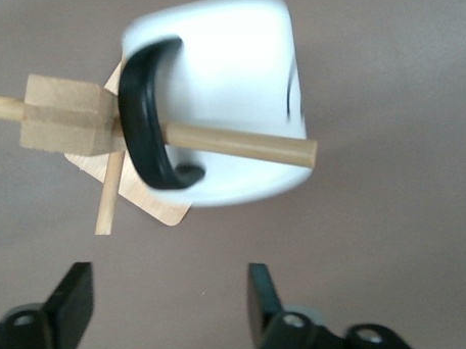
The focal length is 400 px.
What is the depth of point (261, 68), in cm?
18.7
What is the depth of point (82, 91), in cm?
13.2
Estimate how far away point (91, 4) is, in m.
0.47
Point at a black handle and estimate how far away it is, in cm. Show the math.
Pixel: (140, 120)
Edge pixels: (145, 47), (169, 189)
Size in pixels = √((169 - 145)² + (189 - 47)²) = 144 px
Real size ≈ 5.8 cm
Distance = focal length × real size / size in pixels = 400 × 5.8 / 144 = 16.1 cm
